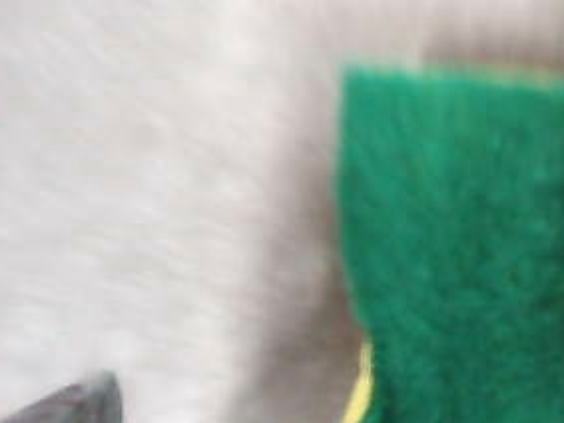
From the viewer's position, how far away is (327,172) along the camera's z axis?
0.175 m

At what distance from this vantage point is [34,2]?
19.2 cm

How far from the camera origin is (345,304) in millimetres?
172

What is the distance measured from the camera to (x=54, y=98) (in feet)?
0.620

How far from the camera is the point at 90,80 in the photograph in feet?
0.616

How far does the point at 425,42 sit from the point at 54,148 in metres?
0.076

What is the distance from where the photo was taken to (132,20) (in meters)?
0.187

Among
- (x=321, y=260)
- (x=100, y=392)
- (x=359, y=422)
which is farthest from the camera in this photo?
(x=321, y=260)

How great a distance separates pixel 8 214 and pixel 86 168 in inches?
0.70

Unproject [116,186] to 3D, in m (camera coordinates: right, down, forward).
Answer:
(-0.032, -0.005, 0.185)

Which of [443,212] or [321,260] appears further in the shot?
[321,260]

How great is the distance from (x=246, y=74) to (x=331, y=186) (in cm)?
2.8

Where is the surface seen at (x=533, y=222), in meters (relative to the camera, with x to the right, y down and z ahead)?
(0.037, 0.002, 0.129)

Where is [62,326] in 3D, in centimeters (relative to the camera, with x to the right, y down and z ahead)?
(-4.2, 2.2, 18.5)

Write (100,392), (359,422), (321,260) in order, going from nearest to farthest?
1. (100,392)
2. (359,422)
3. (321,260)

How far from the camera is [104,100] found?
0.612 ft

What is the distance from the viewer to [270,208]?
6.98 inches

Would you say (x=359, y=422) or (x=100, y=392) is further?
(x=359, y=422)

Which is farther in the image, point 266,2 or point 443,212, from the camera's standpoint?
point 266,2

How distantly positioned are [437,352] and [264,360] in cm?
4.7

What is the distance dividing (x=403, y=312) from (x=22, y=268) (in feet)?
0.273

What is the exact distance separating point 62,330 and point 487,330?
8.9cm

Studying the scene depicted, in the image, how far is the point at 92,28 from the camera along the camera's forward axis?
188 millimetres
